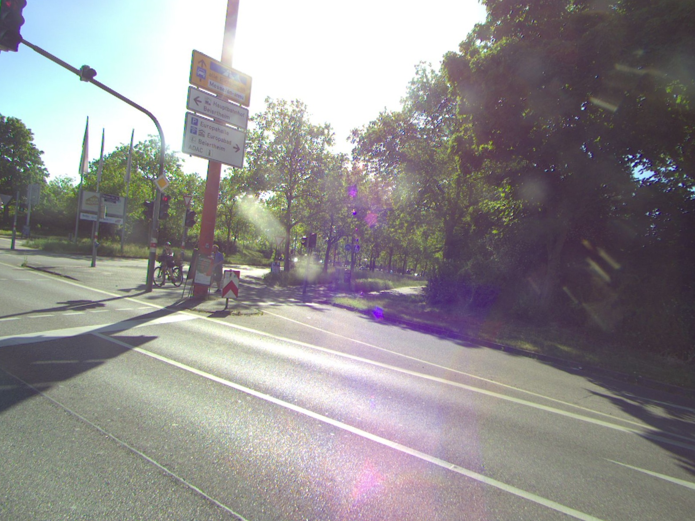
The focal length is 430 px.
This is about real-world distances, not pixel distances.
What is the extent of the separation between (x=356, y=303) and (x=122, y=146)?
3301 centimetres

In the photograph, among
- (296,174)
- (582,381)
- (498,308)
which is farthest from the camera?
(296,174)

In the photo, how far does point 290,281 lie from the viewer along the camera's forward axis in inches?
1045

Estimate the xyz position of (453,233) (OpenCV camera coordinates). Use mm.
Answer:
(8696, -2099, 34937)

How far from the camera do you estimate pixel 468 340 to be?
1201 cm

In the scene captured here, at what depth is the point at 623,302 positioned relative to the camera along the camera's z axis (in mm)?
12545

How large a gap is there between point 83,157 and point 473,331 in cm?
3355

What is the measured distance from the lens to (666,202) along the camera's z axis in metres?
10.8

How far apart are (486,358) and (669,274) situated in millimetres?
9766

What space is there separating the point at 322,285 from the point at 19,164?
161ft

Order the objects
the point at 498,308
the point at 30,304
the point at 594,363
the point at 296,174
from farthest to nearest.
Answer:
the point at 296,174 > the point at 498,308 > the point at 594,363 > the point at 30,304

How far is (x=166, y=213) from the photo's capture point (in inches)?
534

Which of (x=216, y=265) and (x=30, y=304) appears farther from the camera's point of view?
(x=216, y=265)

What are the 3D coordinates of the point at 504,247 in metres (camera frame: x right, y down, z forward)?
(6.67, -0.51, 18.00)

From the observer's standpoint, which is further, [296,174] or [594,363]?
[296,174]

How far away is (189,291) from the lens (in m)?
15.9

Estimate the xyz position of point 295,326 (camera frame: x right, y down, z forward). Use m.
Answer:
(-1.30, 1.60, 10.72)

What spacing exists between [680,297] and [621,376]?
15.2 ft

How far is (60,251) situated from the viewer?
29.4 m

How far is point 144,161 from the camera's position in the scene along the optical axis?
3962 cm

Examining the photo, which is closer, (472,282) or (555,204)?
(555,204)

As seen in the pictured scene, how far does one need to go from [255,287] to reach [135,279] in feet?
20.5

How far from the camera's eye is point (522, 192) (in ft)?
39.4
